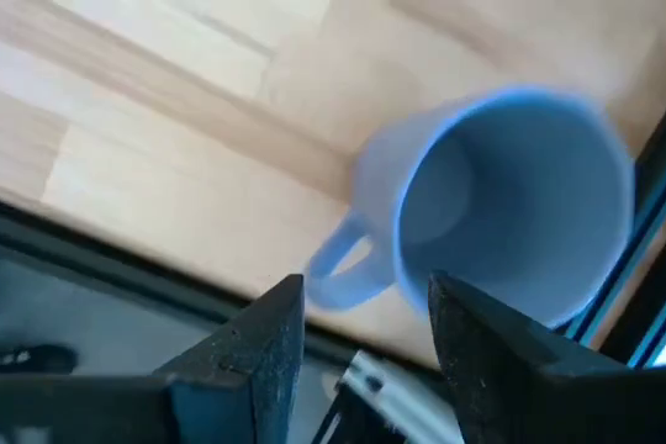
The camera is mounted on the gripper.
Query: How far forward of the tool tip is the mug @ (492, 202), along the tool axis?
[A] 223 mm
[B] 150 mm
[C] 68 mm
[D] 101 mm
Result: D
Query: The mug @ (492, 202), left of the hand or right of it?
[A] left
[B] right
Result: B
